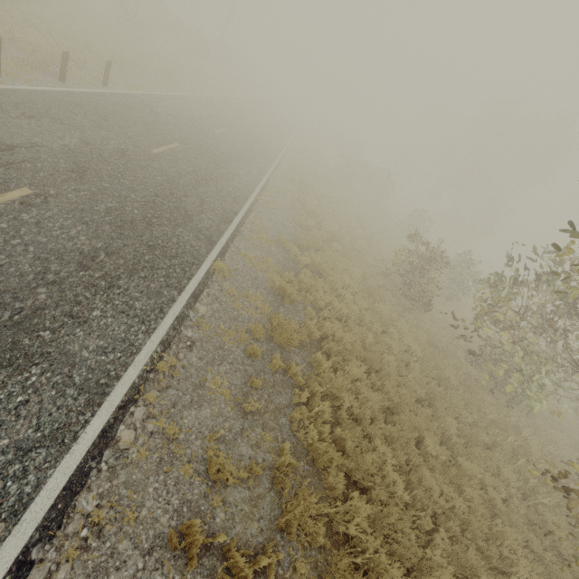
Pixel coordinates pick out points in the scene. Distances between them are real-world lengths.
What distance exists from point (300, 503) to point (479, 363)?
12146mm

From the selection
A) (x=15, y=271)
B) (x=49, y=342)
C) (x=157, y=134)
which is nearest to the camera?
(x=49, y=342)

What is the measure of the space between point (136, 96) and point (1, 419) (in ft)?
49.9

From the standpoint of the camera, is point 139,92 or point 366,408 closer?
point 366,408

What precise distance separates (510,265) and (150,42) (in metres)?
31.5

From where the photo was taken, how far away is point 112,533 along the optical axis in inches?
129

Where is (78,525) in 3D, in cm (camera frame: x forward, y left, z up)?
(316, 231, -258)

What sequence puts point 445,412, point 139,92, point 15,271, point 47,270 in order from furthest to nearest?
point 139,92
point 445,412
point 47,270
point 15,271

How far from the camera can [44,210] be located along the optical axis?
223 inches

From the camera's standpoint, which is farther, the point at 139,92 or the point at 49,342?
the point at 139,92

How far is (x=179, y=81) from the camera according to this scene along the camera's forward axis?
2142 centimetres

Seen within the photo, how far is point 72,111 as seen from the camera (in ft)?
29.9

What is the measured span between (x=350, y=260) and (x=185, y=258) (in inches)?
361

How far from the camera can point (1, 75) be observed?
876cm

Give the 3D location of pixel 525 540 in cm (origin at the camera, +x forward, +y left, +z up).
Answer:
(692, -563, -600)

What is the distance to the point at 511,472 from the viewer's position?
863 cm

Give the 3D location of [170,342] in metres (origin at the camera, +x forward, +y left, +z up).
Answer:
(5.39, 2.22, -0.99)

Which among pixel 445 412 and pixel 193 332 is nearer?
pixel 193 332

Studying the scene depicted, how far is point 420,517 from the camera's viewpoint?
5.84 m

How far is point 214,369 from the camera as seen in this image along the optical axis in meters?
5.57
